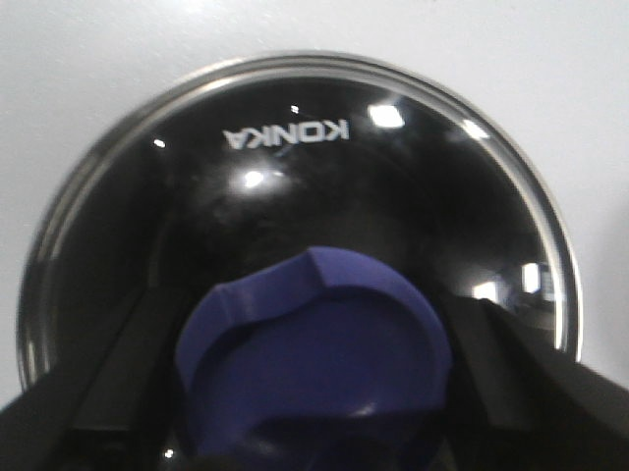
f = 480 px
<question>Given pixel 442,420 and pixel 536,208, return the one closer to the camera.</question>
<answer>pixel 442,420</answer>
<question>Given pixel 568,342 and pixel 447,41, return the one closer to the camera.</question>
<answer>pixel 568,342</answer>
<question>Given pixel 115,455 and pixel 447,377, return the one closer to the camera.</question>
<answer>pixel 115,455</answer>
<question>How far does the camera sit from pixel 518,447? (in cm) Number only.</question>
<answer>7.4</answer>
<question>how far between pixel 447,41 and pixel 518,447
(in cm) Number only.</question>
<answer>20.6</answer>
